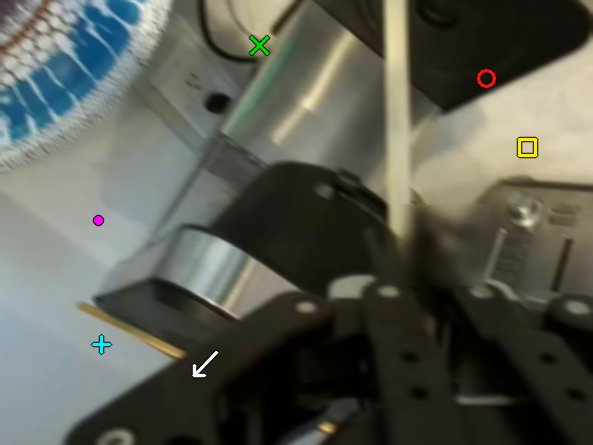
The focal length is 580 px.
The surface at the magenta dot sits 661 millimeters from the camera.
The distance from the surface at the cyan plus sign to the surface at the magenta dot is 167 millimeters.
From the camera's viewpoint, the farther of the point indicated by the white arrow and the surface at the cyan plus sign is the surface at the cyan plus sign.
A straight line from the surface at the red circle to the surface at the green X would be 272 millimeters long.
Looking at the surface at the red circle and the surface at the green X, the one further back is the surface at the green X.
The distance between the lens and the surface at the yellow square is 577 millimeters.
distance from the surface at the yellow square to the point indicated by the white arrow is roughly 547 millimeters
